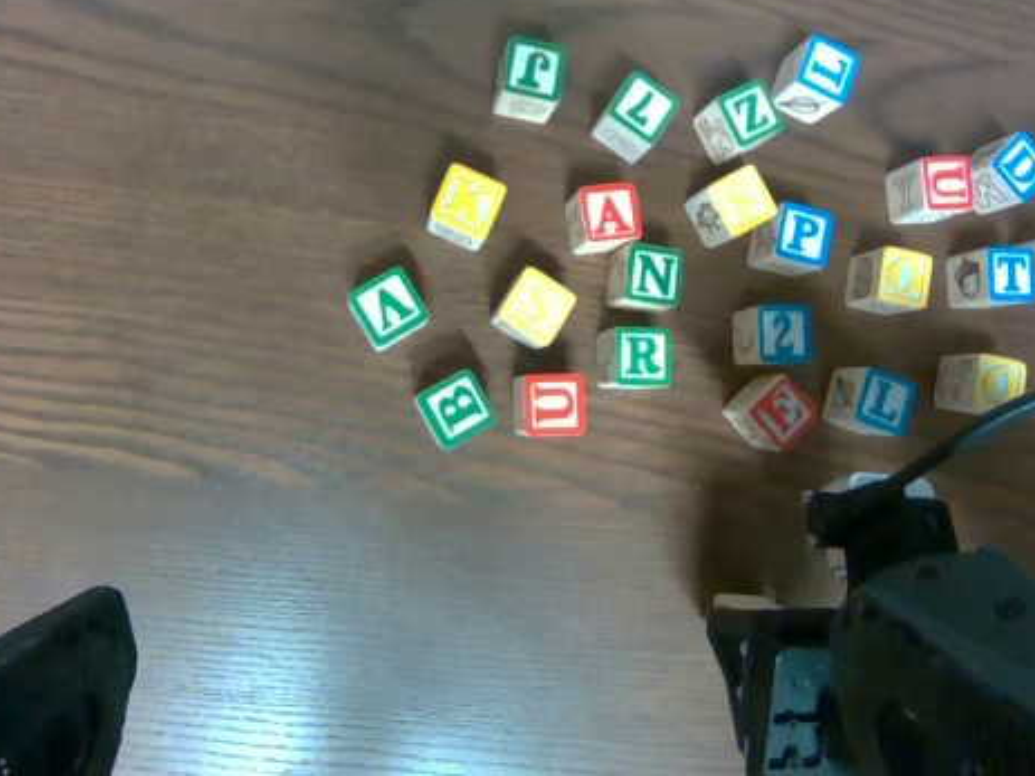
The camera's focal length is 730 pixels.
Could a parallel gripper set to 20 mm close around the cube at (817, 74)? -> No.
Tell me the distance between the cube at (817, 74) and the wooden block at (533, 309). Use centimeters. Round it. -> approx 20 cm
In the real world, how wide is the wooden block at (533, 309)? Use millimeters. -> Maybe 30 mm.
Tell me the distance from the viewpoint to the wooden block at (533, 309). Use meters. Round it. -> Roughly 0.36 m.
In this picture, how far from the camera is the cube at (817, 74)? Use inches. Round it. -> Maybe 15 in.
